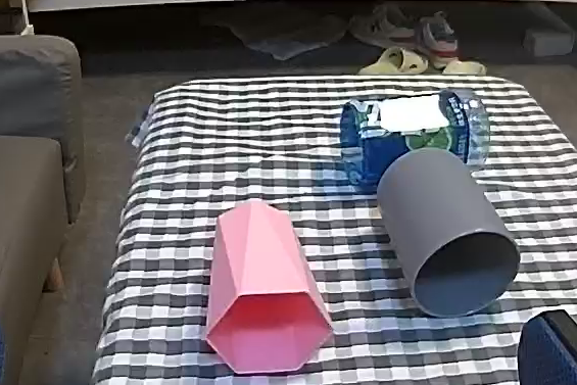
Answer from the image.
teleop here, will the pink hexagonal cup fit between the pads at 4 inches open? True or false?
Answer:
True.
